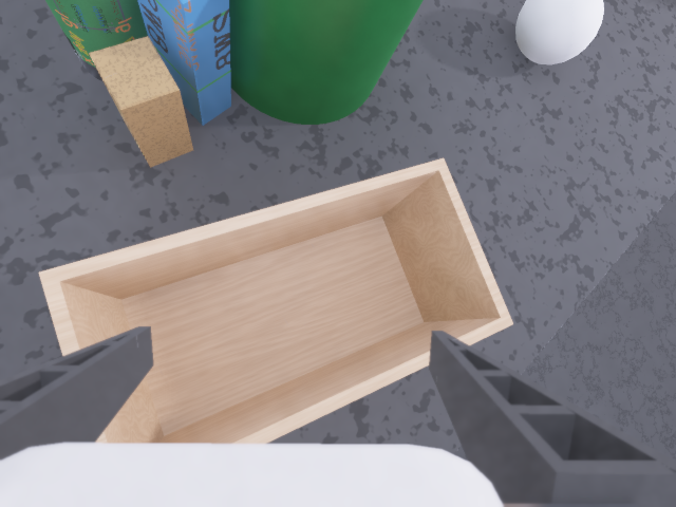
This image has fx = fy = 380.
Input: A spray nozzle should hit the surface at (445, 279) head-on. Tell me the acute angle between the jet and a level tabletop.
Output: ~0 deg
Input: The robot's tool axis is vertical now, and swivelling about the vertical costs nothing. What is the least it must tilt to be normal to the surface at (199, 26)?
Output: ~90 deg
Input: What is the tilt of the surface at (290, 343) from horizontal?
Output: ~0 deg
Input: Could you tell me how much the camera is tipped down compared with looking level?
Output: ~71 deg
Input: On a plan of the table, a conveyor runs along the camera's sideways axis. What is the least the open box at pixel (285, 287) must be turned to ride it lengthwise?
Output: ~21 deg
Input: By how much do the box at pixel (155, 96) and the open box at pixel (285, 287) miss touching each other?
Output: ~7 cm
